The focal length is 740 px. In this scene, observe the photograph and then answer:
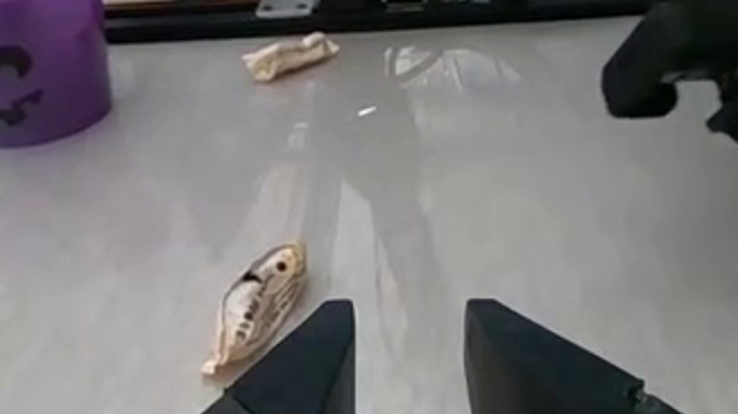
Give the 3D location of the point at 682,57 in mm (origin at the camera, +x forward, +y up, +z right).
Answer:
(304, 61, 128)

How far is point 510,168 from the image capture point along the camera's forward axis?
445mm

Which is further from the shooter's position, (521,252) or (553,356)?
(521,252)

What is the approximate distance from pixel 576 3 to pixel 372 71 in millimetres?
203

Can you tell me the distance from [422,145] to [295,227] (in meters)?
0.114

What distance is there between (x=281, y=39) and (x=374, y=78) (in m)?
0.131

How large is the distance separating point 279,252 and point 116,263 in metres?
0.100

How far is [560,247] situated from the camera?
376mm

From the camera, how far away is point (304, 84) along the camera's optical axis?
567 mm

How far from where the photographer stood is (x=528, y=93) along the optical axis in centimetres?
53.1

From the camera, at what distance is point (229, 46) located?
25.61 inches

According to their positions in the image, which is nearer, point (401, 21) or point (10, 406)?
point (10, 406)

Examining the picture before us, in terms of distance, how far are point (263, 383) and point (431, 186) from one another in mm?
361

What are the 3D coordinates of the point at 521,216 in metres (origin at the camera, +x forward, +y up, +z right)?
(0.402, -0.005, 0.083)

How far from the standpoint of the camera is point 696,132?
47.0cm

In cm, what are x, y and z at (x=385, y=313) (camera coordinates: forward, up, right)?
(34.0, -4.9, 0.8)

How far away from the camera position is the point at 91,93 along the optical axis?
1.693ft

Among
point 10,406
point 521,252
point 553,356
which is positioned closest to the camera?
point 553,356

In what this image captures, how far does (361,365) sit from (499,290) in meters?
0.079

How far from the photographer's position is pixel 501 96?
530 millimetres

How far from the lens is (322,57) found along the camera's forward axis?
23.65 inches

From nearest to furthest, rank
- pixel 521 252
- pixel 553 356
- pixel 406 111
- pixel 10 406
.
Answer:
pixel 553 356 < pixel 10 406 < pixel 521 252 < pixel 406 111
